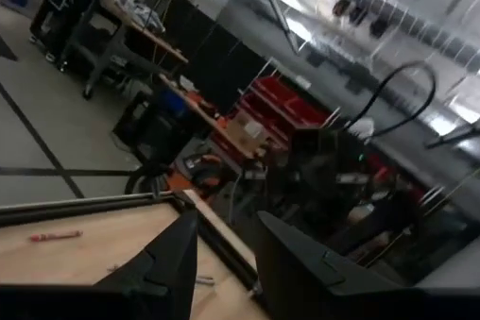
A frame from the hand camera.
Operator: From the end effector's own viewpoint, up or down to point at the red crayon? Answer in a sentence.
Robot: In this camera frame, the fingers aim at the red crayon once they move down.
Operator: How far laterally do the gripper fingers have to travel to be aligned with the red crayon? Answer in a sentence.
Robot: The sideways correction needed to align the end effector with the red crayon is 24.8 centimetres to the left.
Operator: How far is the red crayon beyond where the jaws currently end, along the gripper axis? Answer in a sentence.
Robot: Measured along the approach axis, the fingertips are short of the red crayon by 29.8 centimetres.
